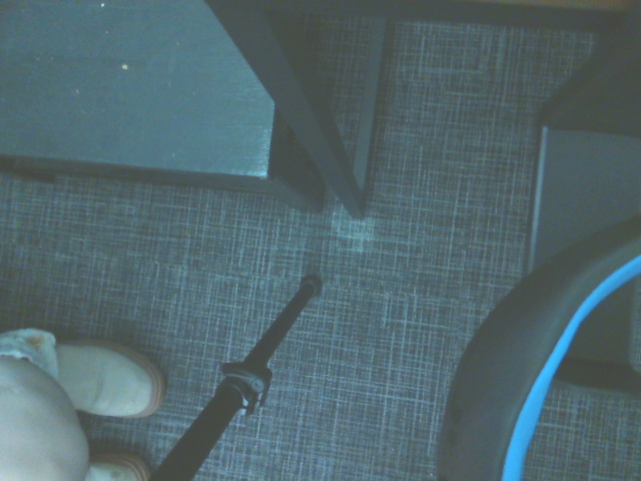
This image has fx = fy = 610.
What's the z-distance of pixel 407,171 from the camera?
35.6 inches
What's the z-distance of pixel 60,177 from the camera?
37.2 inches
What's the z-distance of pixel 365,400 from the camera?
34.6 inches
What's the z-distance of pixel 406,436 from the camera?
34.3 inches
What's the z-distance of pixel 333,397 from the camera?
34.7 inches
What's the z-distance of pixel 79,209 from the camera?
36.9 inches
